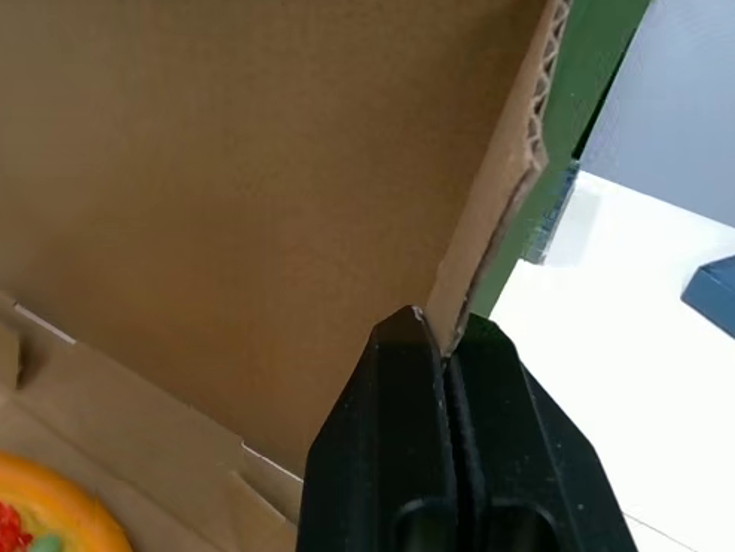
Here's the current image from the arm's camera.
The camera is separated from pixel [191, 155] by 0.15 m.
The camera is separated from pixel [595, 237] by 0.48 m.
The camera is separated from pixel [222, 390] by 0.21 m.
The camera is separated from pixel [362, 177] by 0.13 m.
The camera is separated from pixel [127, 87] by 0.15 m.
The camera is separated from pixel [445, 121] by 0.11 m.
